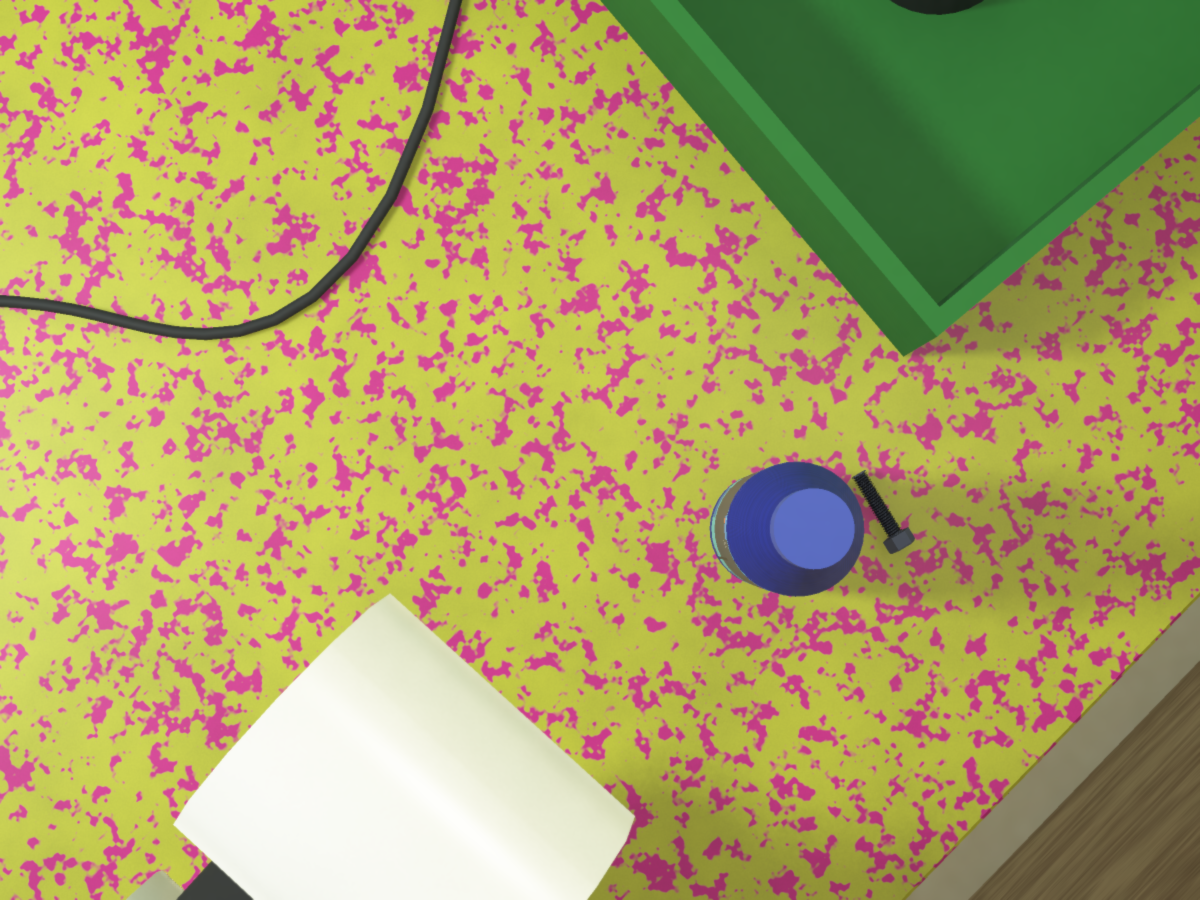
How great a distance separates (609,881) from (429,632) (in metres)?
0.421

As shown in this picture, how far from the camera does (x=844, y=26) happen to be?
734 millimetres

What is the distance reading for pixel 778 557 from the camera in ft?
1.899

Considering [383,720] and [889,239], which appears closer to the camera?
[383,720]

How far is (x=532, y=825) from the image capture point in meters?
0.304

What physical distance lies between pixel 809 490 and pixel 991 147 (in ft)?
0.862

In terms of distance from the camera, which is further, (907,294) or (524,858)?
(907,294)

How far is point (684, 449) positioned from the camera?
28.58 inches

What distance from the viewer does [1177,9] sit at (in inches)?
28.87

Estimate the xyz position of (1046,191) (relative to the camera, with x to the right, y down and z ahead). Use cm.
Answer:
(21.7, -12.6, 72.9)

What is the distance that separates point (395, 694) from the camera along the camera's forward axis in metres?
0.306

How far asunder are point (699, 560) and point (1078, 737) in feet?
3.310

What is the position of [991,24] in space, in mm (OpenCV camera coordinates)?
(191, -208, 733)

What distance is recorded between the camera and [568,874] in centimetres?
30.2

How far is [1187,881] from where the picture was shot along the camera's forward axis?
1235 millimetres

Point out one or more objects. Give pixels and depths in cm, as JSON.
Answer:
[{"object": "bottle", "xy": [788, 529], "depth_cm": 55.6}]

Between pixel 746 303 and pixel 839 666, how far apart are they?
18.1 centimetres
